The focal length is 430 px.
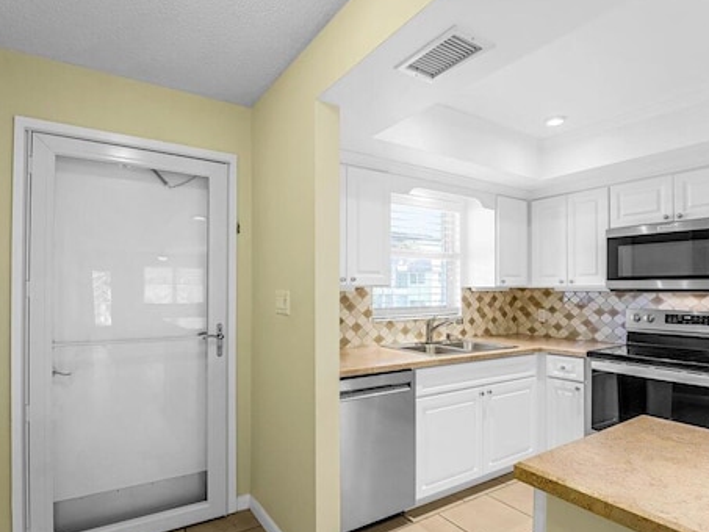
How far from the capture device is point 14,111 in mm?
2103

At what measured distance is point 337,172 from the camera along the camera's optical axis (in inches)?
81.5

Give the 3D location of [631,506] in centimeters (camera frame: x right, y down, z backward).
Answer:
(55, 47, -83)

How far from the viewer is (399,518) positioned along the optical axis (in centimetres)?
248

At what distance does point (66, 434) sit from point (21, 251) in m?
0.96

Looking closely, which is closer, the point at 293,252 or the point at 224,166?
the point at 293,252

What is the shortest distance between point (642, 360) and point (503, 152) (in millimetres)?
1659

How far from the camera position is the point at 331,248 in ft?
6.66

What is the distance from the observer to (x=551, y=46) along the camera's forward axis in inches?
85.9

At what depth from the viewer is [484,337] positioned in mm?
3798

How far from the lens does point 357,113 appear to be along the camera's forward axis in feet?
7.10

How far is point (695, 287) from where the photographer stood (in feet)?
8.89

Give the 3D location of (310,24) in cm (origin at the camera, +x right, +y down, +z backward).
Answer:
(-19, -105, -193)

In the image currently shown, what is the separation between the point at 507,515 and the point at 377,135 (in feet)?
7.76

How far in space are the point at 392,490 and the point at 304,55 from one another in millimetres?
2338

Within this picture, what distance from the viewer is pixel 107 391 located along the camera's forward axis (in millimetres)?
2290

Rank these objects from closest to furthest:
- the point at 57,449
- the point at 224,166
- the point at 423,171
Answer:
the point at 57,449 < the point at 224,166 < the point at 423,171

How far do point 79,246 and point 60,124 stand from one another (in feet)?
2.01

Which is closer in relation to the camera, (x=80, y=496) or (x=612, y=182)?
(x=80, y=496)

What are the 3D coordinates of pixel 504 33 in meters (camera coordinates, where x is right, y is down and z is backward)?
(0.50, -0.78, -1.49)

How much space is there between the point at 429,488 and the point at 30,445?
2157 mm

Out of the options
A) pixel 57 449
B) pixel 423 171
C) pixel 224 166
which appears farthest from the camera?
pixel 423 171
